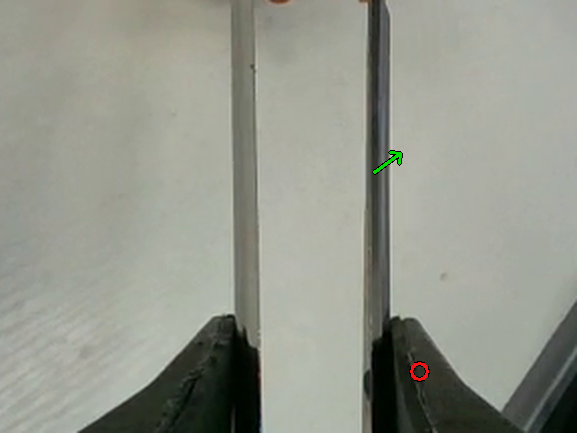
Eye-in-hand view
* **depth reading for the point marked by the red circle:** 11.0 centimetres
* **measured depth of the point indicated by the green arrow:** 36.0 centimetres
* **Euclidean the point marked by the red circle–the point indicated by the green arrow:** 25.7 centimetres
